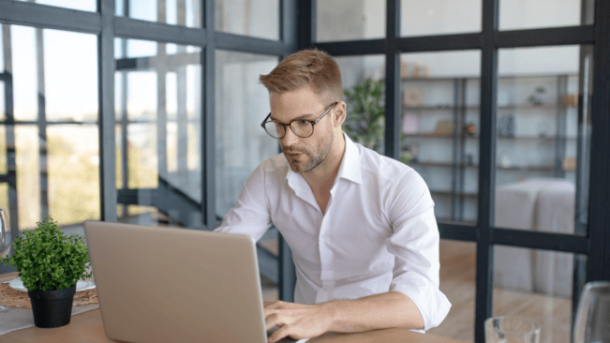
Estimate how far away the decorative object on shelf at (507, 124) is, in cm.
262.3
